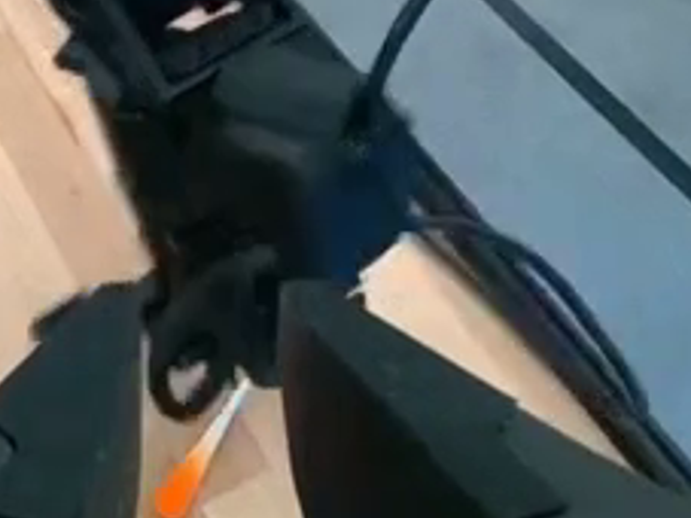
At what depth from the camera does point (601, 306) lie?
1.78m

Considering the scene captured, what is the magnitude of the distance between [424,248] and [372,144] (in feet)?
1.06

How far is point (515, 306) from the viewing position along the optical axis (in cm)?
66.3

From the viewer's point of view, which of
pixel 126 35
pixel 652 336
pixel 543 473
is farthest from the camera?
pixel 652 336

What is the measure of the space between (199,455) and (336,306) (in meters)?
0.46

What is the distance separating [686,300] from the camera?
1855mm

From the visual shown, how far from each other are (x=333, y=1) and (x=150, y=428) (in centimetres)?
165.3

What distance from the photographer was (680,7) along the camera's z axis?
2.37 metres

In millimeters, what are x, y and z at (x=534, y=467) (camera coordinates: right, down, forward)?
(12, 13, 70)

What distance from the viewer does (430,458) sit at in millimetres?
78

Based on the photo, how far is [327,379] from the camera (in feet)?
0.32

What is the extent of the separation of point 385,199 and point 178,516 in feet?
0.78

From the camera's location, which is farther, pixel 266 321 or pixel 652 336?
pixel 652 336

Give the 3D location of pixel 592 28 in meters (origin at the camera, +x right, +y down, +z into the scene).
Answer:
(0.520, -0.501, 2.239)

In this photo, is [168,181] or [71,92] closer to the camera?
[168,181]

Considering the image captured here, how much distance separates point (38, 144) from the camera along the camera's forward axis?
2.068 feet

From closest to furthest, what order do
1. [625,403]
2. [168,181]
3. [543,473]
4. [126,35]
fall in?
1. [543,473]
2. [126,35]
3. [168,181]
4. [625,403]

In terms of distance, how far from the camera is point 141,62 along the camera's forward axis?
351 mm

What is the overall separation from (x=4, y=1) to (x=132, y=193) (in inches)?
14.21

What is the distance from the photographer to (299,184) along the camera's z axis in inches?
13.51

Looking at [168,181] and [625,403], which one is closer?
[168,181]

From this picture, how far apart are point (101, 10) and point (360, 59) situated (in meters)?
1.68

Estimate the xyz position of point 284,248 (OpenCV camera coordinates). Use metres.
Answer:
(-0.023, -0.004, 0.363)
